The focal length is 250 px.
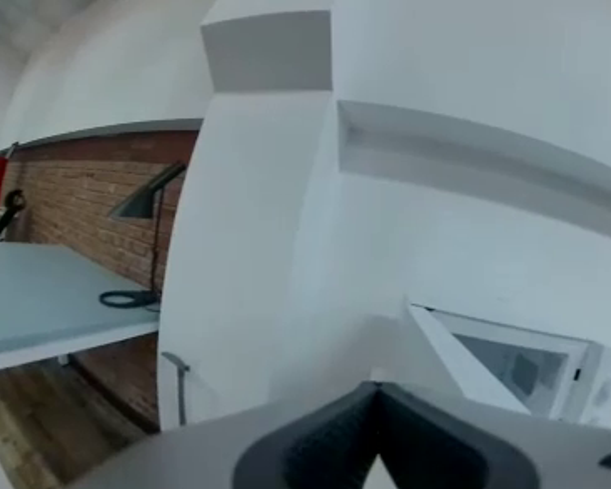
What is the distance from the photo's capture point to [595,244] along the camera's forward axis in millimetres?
459

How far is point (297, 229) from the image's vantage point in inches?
23.84

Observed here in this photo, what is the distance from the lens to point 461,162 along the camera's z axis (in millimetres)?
650

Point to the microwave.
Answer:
[518, 364]

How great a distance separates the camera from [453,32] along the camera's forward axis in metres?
0.542

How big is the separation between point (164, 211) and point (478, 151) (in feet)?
3.676

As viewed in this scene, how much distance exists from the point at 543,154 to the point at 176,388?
1279 mm

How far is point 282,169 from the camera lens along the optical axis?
637 millimetres

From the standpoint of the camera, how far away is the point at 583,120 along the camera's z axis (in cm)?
38.4

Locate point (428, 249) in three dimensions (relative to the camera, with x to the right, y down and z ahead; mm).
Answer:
(349, 12, 664)

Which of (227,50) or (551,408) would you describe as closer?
(551,408)

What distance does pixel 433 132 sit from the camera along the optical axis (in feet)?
2.093

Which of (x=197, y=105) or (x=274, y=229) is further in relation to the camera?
(x=197, y=105)

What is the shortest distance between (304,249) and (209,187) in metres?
0.323

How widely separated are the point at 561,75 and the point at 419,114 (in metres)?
0.483

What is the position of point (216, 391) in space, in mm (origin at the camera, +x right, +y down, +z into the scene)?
(-267, 398, 656)

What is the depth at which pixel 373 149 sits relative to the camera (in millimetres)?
753

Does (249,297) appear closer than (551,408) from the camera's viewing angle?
No
